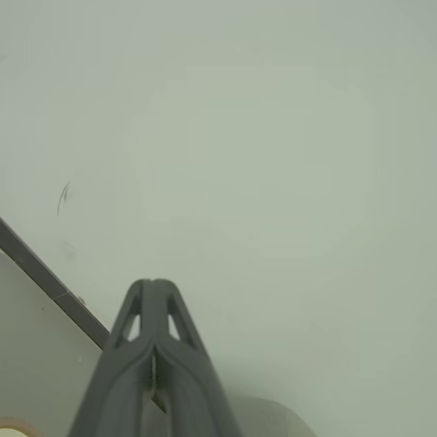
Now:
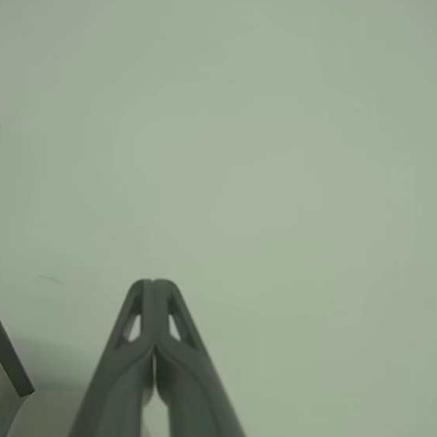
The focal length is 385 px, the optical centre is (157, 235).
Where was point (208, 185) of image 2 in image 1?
[272, 161]
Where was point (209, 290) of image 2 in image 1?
[314, 263]
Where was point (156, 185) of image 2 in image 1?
[221, 180]
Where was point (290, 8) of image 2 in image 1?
out of view
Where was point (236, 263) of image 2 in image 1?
[332, 226]
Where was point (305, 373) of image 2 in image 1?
out of view
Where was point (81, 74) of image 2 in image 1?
[117, 109]
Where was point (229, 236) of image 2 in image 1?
[313, 202]
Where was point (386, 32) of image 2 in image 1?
out of view
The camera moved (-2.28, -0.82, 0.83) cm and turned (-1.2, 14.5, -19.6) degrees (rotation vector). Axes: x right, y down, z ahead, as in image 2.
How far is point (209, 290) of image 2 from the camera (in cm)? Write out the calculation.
In image 1: (314, 263)
Lens distortion: small
Corrected for the turn = (314, 263) rotated by (1.2, -14.5, 19.6) degrees = (195, 285)
Disparity in x = 195 - 209 = -14 px
Pixels from centre = 195 - 157 = 38 px
Depth = (focal length * move right - pixels from centre * move ahead) / disparity = (385 * (-2.28) - 38 * 0.83) / (-14) = (-877.8 - 31.54) / (-14) = -909.34 / (-14) = 65.0 cm
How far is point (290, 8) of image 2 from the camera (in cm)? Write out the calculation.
In image 1: out of view, so can't triangulate
Estimated depth: about 42.7 cm
